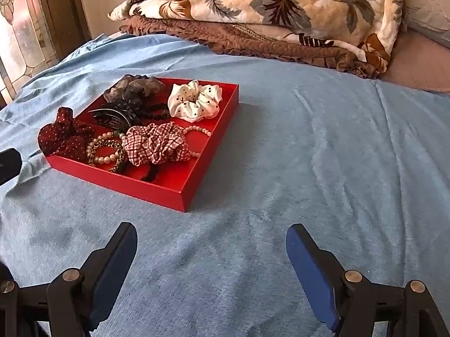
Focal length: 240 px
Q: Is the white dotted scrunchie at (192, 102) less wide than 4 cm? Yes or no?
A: No
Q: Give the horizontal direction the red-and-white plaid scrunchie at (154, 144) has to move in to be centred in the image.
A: right
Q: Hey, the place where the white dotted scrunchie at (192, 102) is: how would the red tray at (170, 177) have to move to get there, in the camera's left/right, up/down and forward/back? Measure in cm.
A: 1.9 right, 11.5 up, 9.6 forward
